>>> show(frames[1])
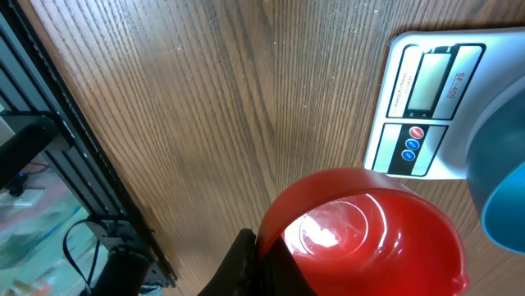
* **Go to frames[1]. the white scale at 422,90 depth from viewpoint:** 222 millimeters
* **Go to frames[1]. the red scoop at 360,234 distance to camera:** 106 millimeters
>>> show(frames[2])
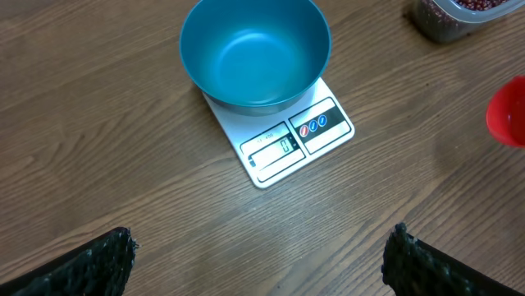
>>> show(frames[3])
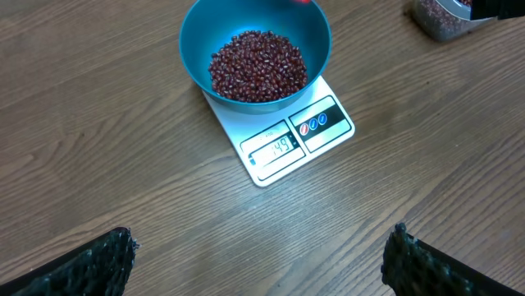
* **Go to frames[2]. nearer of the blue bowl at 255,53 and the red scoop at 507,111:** the red scoop
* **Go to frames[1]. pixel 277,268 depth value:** 66 millimeters
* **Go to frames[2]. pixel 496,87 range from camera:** 391 millimeters
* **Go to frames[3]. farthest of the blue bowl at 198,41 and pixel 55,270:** the blue bowl at 198,41
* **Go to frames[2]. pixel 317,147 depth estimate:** 346 millimeters
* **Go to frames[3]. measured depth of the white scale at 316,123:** 352 millimeters
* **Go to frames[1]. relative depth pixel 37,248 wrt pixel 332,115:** 837 millimeters
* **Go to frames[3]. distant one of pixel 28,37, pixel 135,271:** pixel 28,37
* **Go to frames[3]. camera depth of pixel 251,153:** 339 millimeters
